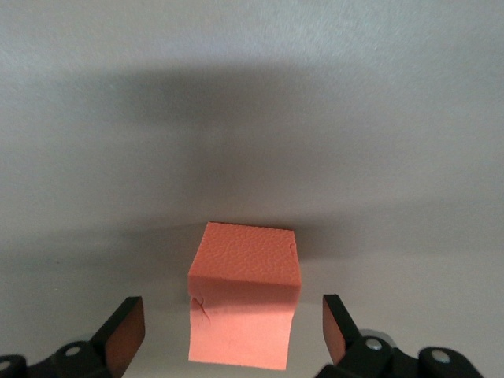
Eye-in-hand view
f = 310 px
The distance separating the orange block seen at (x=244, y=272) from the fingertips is 0.017 m.
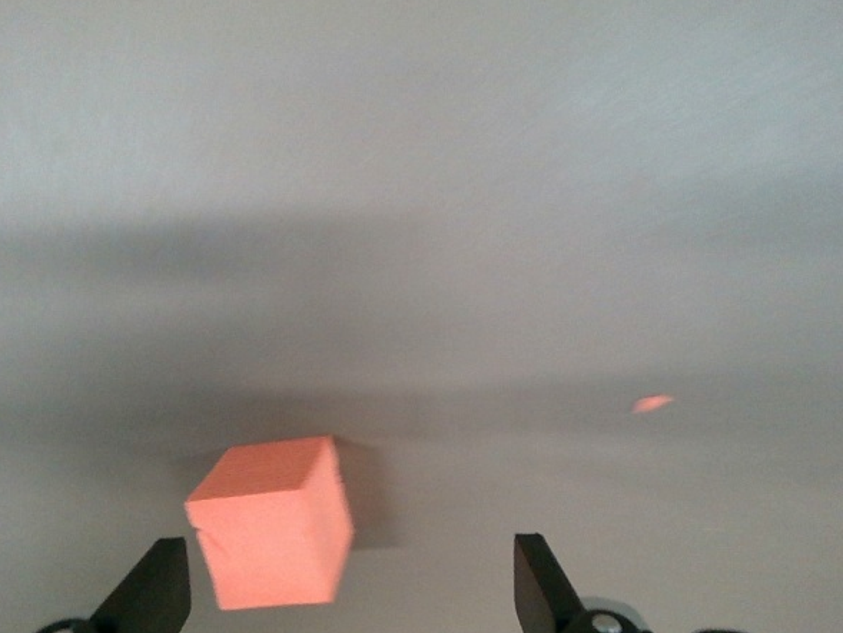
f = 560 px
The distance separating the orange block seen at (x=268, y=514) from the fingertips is 0.088 m.
